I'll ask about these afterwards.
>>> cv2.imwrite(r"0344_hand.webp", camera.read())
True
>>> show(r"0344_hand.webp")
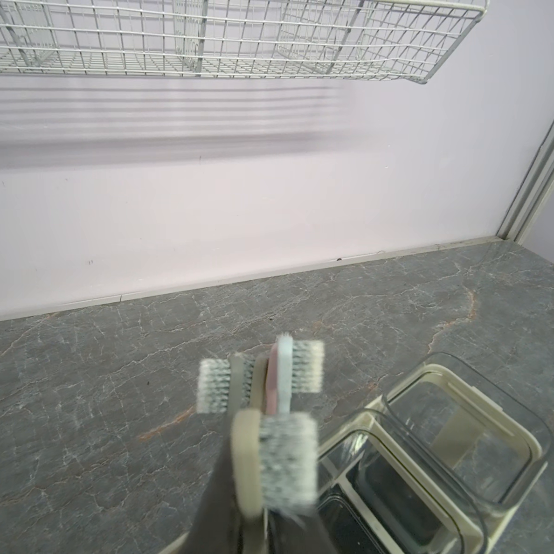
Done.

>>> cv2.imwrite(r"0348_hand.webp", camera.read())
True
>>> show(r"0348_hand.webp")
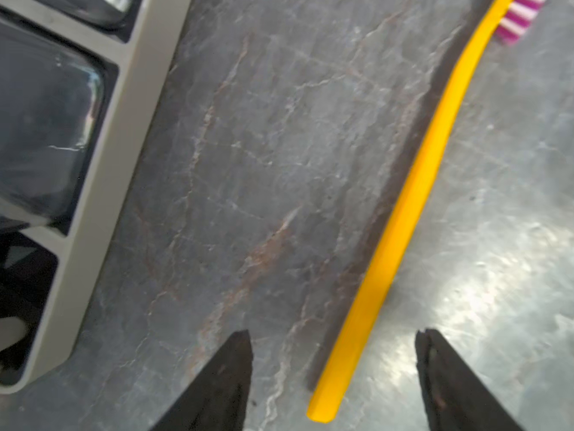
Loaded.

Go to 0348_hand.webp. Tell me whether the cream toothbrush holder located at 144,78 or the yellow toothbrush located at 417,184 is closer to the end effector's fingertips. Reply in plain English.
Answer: Among the cream toothbrush holder located at 144,78 and the yellow toothbrush located at 417,184, the end effector's fingertips are closer to the yellow toothbrush.
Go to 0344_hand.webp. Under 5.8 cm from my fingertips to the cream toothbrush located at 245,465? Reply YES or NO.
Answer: YES.
